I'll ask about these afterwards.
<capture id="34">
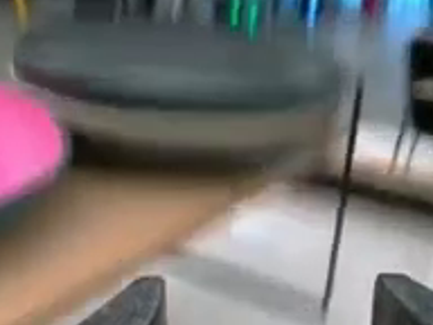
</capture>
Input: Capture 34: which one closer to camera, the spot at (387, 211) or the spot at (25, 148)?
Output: spot at (25, 148)
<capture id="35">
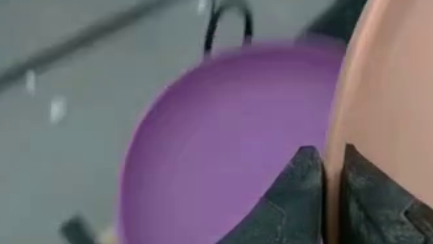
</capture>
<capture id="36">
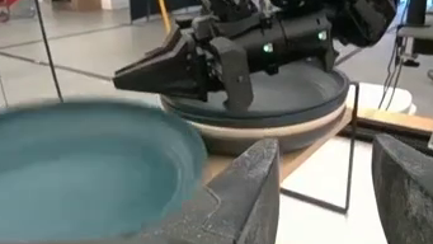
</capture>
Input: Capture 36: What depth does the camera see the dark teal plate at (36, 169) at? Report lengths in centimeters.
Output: 36.9
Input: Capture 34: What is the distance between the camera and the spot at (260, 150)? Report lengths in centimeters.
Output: 37.7
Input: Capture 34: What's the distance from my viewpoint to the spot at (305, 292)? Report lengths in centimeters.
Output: 58.4
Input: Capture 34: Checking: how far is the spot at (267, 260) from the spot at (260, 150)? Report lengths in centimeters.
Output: 27.1
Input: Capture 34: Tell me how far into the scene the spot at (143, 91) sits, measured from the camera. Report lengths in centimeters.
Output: 35.1
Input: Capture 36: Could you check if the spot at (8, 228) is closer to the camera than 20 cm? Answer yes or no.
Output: No
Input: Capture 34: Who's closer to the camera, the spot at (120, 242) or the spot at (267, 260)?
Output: spot at (120, 242)
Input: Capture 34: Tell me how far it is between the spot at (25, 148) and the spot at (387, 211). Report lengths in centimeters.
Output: 48.2
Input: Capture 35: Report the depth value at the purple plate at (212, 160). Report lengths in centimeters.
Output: 29.5
